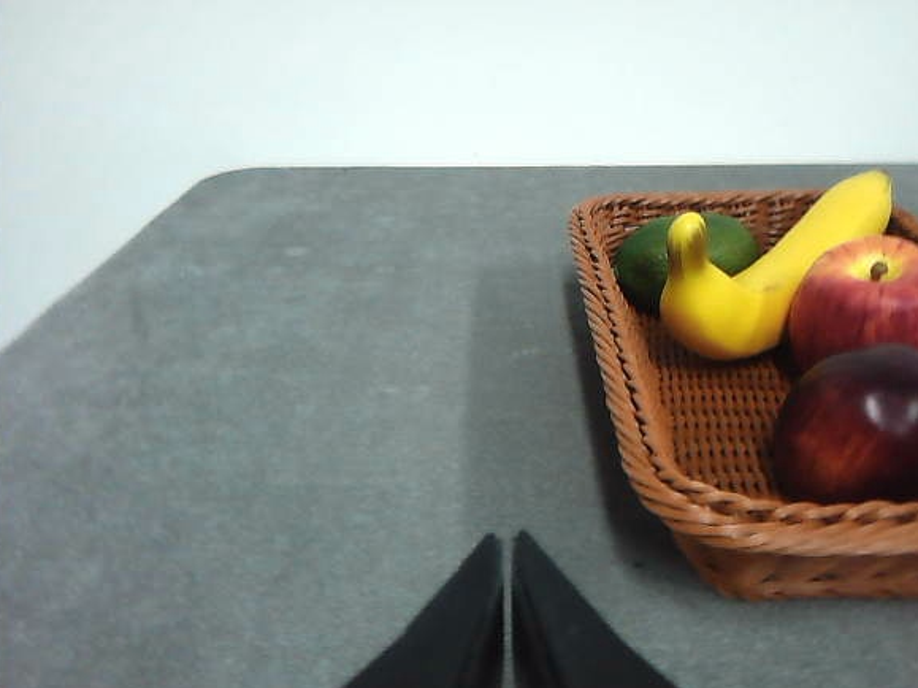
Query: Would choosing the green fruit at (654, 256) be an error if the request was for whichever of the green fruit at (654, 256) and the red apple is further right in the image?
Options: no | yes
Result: yes
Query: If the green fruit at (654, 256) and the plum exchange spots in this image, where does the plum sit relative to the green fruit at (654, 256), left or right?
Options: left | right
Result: left
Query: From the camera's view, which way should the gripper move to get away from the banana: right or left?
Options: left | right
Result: left
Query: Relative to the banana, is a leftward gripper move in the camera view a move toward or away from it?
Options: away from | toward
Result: away from
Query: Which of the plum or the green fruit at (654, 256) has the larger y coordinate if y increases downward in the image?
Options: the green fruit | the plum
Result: the plum
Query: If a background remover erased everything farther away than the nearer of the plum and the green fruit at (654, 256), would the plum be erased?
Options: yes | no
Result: no
